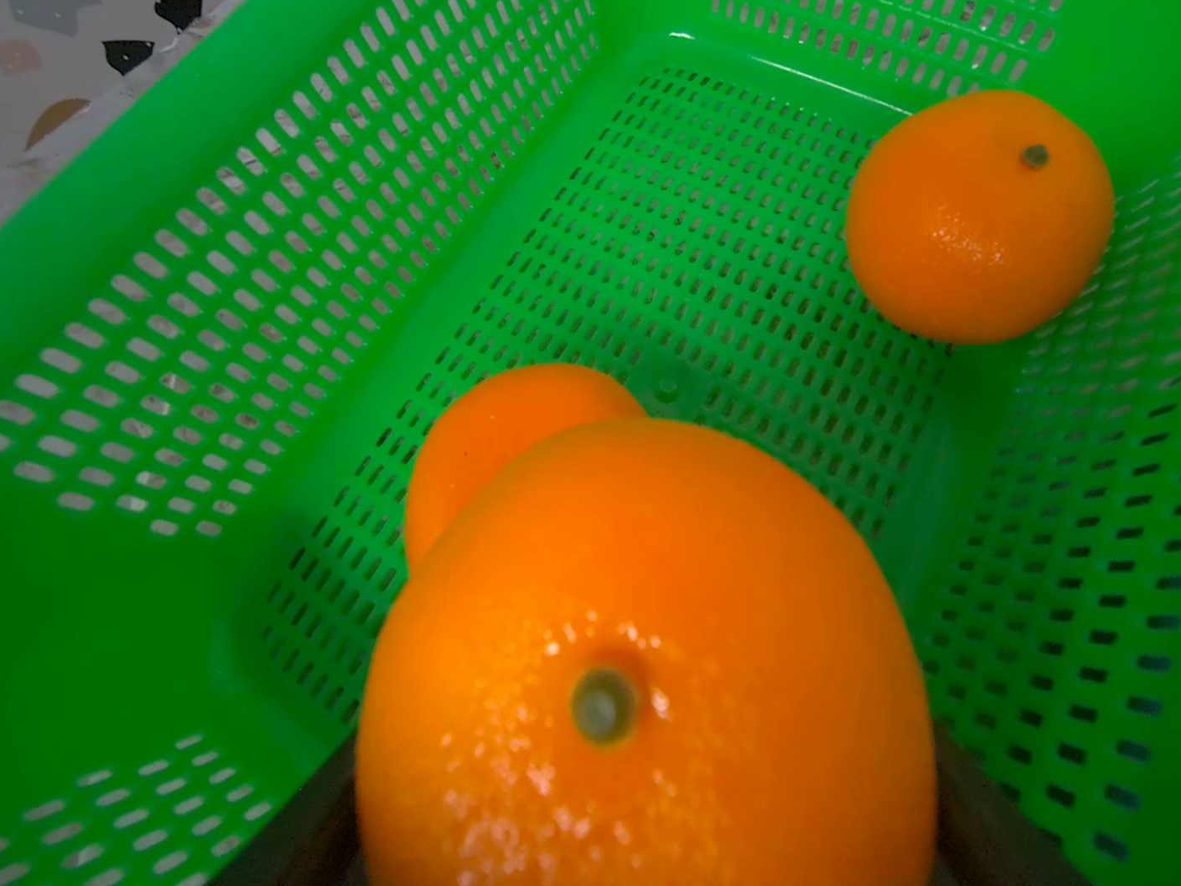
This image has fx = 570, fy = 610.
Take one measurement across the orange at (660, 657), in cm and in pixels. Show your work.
Actual size ≈ 6.5 cm
Opposite edges: (374, 657), (914, 657)
Size in pixels = 914 - 374 = 540 px
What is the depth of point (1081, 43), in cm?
19.5
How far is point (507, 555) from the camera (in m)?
0.06
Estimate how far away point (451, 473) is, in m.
0.14
